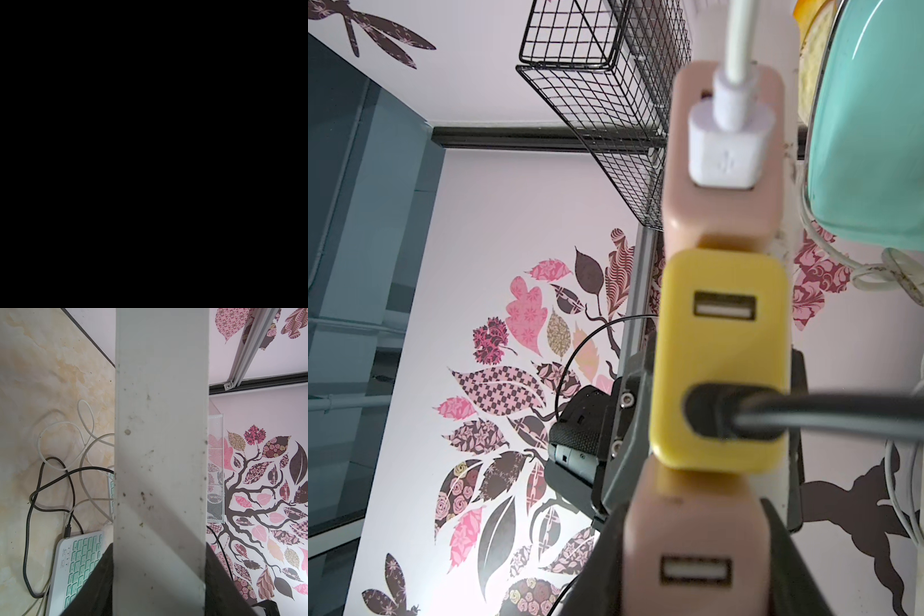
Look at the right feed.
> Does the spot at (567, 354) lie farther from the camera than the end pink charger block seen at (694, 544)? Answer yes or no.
yes
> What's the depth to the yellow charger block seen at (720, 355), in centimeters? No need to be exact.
It's 7 cm away.
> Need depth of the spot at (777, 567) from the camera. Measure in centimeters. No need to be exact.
I'd estimate 7 cm.
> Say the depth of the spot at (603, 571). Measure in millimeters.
It's roughly 72 mm from the lens.
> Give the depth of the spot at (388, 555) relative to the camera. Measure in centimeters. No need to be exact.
Approximately 79 cm.
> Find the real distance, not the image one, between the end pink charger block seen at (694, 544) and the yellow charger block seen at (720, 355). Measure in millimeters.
About 30 mm apart.
